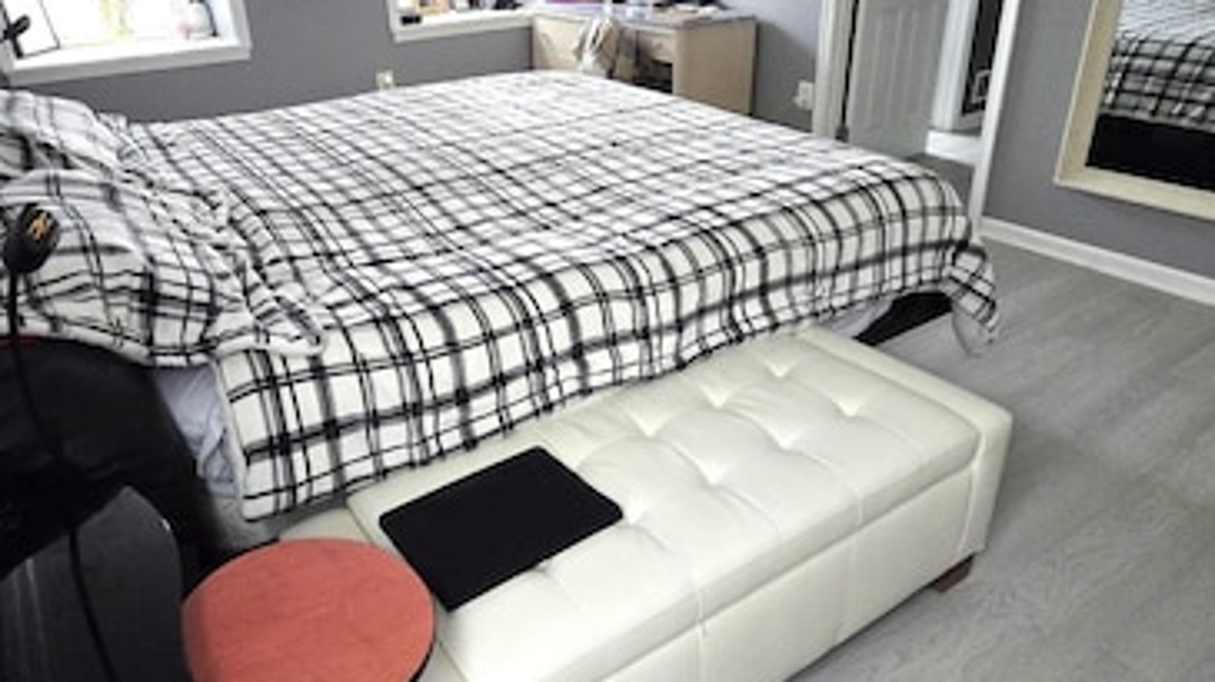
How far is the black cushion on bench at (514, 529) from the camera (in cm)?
124.1
